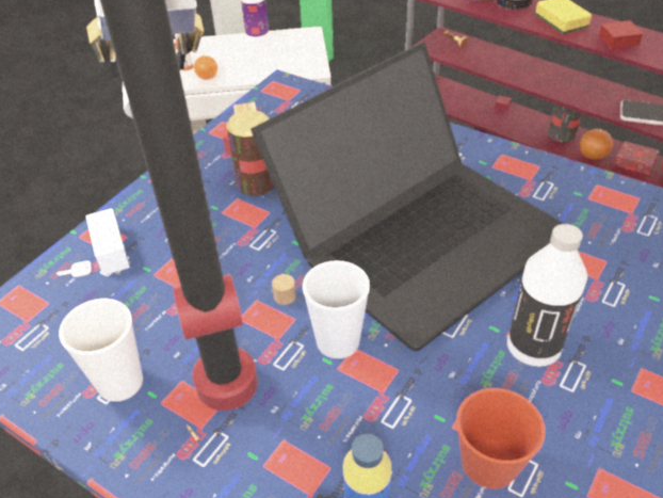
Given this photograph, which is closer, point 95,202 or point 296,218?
point 296,218

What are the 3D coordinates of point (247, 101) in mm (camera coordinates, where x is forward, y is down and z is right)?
(1299, -276, -157)

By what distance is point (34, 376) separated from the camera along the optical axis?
33.91 inches

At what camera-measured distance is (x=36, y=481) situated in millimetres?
1671

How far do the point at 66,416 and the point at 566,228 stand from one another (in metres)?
0.619

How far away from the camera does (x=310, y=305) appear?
2.634ft

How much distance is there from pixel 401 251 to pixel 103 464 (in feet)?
1.588

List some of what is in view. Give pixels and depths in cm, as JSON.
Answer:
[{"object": "bottle", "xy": [548, 299], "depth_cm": 76.9}, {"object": "can", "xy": [247, 154], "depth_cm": 103.9}, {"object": "cup", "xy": [498, 436], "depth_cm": 77.3}]

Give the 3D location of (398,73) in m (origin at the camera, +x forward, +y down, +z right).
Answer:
(1.038, -0.261, 0.099)

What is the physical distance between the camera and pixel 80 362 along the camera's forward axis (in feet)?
2.507

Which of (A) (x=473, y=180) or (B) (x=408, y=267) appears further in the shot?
(A) (x=473, y=180)

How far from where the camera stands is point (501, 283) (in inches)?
36.90

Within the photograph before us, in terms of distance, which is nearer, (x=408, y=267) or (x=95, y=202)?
(x=408, y=267)

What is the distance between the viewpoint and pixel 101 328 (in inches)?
32.50

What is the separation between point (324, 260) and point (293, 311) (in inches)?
3.72

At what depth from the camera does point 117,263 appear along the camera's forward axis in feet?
3.228

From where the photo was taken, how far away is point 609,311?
0.911m

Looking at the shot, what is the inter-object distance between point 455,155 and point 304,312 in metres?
0.385
